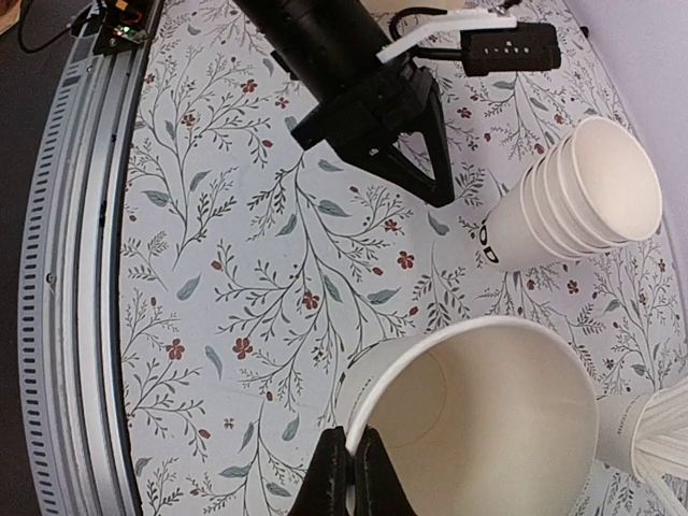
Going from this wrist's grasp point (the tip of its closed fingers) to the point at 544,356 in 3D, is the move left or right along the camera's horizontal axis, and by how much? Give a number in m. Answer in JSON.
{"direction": "right", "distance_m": 0.066}

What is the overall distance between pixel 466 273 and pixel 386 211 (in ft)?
0.324

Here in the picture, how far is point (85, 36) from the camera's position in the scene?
0.371 m

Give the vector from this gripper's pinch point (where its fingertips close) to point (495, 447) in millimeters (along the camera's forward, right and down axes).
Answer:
(43, 64, 32)

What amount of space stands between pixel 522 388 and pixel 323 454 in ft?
0.304

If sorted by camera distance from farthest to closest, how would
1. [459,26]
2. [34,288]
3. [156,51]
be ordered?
[156,51] > [34,288] > [459,26]

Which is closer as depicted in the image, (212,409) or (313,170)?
(212,409)

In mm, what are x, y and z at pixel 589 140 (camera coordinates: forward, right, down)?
(202, 165, -78)

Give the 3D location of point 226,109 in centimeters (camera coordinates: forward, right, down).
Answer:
(36.0, -12.9, -15.8)

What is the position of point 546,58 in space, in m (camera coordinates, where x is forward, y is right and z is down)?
(0.149, 0.103, -0.100)

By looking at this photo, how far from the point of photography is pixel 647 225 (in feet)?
0.632

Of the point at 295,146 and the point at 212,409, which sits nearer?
the point at 212,409

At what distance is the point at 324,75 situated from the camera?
0.181m

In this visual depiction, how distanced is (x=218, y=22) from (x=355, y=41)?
34.0 centimetres

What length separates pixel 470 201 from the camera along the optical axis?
1.194 ft

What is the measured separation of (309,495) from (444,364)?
13.4cm

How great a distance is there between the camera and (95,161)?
0.330 metres

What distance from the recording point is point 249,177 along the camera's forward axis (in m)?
0.344

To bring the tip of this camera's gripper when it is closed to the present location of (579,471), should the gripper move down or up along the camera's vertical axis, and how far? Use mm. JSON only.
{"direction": "down", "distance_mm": 23}

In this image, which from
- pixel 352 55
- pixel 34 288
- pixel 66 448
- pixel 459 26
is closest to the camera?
pixel 459 26

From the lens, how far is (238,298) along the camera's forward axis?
315 millimetres

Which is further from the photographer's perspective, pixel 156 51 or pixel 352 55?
pixel 156 51

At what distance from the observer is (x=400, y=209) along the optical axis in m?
0.353

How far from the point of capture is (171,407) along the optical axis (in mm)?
283

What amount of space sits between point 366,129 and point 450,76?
11.77 inches

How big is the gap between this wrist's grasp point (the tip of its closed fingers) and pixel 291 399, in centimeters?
22.3

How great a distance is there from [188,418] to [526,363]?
28.2cm
